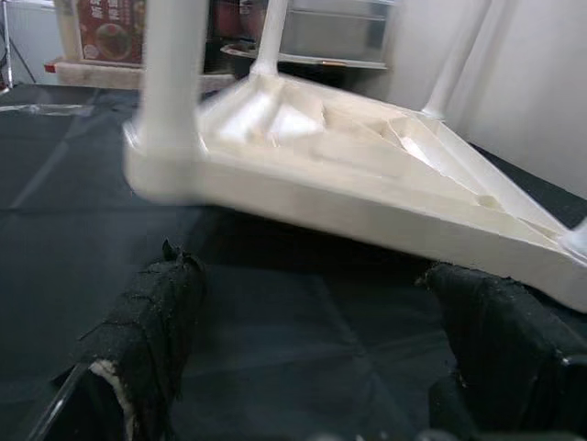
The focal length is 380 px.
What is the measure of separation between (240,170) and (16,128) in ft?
1.396

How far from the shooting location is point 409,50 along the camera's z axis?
32.09 inches

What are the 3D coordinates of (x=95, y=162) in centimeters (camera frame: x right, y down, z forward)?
(-22.4, -6.6, 41.5)

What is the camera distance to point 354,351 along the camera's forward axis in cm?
20.5

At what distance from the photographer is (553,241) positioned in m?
0.254

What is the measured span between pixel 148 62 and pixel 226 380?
0.557ft

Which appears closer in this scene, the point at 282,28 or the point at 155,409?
the point at 155,409

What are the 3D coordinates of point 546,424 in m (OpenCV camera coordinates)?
(0.043, 0.034, 0.064)

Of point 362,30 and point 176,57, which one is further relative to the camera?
point 362,30

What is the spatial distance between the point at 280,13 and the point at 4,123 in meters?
0.425

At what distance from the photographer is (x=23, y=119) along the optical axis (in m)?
0.511

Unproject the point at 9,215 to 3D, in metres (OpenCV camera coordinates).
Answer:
(-0.225, -0.005, 0.291)

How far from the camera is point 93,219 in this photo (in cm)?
30.2

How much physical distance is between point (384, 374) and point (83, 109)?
61.6 cm

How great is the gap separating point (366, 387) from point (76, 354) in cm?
15.5

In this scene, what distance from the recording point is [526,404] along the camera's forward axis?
2.65 inches

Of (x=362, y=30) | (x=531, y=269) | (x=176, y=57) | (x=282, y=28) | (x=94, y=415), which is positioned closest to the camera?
(x=94, y=415)

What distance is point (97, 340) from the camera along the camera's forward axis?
0.063 meters

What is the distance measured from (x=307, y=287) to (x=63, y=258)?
0.166m

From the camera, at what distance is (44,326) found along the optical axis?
7.73 inches

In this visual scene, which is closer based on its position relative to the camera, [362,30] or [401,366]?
[401,366]

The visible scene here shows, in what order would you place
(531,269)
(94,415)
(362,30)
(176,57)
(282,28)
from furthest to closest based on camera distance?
(362,30), (282,28), (531,269), (176,57), (94,415)

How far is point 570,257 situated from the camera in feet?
0.791
